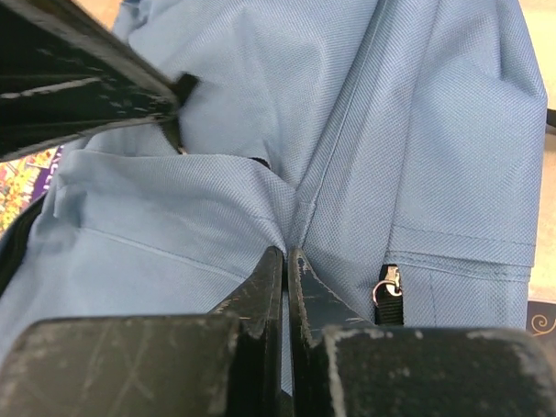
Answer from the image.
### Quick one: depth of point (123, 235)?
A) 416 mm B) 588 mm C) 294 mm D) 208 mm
D) 208 mm

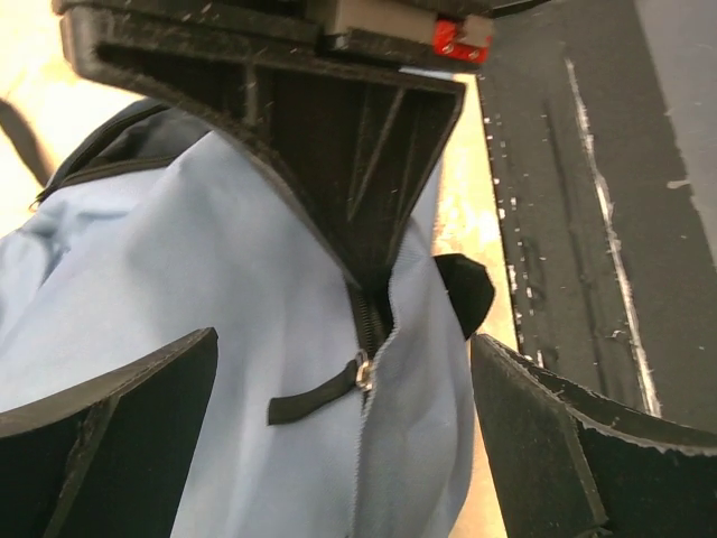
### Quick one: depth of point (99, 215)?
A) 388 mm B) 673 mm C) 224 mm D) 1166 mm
C) 224 mm

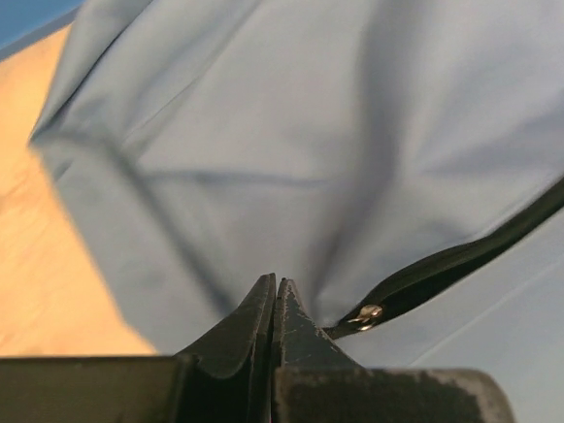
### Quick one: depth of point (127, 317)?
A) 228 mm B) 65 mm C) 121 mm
A) 228 mm

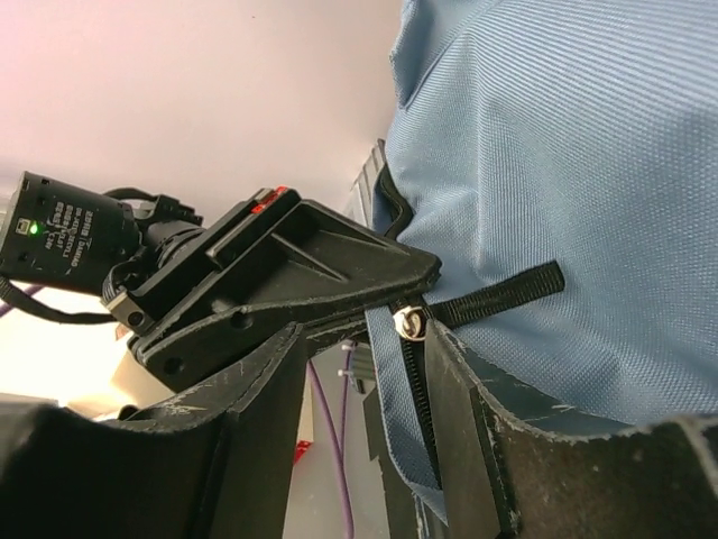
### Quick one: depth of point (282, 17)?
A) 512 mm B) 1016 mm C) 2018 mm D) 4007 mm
A) 512 mm

